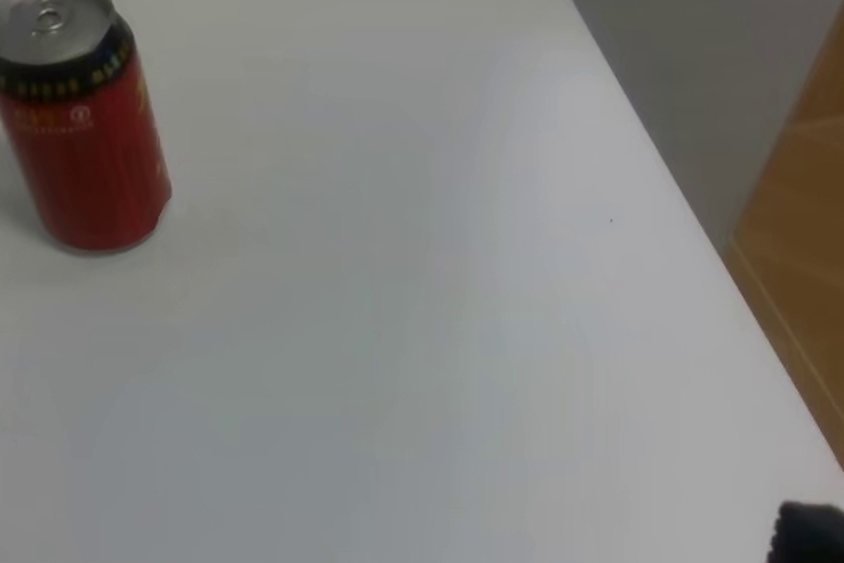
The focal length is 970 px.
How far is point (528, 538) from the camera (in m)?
0.40
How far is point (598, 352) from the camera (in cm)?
44.9
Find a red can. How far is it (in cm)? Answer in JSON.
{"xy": [61, 67], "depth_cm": 39.7}
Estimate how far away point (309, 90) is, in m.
0.56
